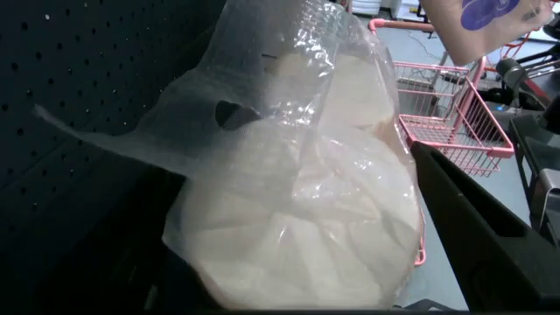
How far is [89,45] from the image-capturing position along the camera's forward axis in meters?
0.31

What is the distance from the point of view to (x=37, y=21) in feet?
0.83

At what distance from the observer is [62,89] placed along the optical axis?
28.9 cm

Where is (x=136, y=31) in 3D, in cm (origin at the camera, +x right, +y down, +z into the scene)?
(-18.7, -17.7, 37.9)

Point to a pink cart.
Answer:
[455,118]

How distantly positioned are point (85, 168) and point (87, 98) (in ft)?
0.27

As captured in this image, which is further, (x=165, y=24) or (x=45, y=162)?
(x=165, y=24)

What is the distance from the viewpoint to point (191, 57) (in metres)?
0.53

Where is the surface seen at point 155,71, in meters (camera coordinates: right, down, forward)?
(-0.185, -0.140, 0.430)

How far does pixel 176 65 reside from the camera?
0.48 m

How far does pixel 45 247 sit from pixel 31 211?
1.51 inches

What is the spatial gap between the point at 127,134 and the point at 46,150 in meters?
0.11

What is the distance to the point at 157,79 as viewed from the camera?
1.438 ft

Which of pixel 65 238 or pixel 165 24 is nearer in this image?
pixel 65 238

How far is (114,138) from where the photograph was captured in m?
0.37

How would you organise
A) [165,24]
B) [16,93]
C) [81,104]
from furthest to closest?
[165,24]
[81,104]
[16,93]

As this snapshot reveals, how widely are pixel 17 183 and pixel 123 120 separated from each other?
0.14 metres

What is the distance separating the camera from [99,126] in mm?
343
